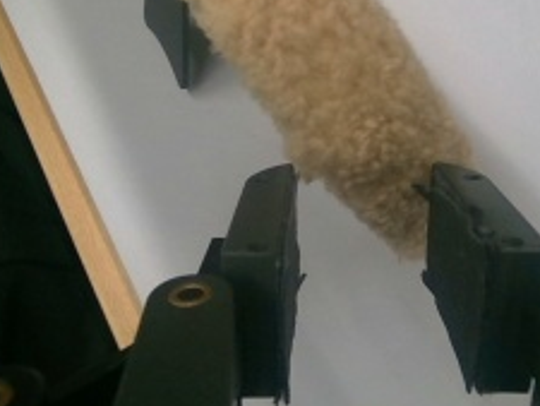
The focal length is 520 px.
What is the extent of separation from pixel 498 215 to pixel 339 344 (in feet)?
0.389

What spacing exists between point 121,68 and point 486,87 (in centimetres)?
16.8

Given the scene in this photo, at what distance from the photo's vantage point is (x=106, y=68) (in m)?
0.256

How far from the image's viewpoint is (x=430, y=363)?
0.178 meters

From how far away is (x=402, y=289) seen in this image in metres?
0.189

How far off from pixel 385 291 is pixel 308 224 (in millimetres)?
39

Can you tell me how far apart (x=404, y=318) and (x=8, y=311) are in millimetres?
201

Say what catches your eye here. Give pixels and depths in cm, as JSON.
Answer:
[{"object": "strap", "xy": [169, 18], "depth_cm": 22.8}]

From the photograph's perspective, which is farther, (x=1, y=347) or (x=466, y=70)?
(x=1, y=347)

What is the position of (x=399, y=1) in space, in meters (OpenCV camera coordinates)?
(0.060, -0.093, 0.230)

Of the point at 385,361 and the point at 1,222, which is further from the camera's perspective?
the point at 1,222

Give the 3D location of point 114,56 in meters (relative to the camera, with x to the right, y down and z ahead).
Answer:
(-0.075, -0.071, 0.257)

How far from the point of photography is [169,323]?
0.217 ft

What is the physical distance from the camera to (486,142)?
0.652 ft

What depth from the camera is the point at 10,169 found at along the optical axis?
0.322 metres

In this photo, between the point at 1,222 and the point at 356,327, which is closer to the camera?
the point at 356,327

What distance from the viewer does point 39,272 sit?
288mm

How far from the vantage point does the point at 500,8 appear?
0.217 meters
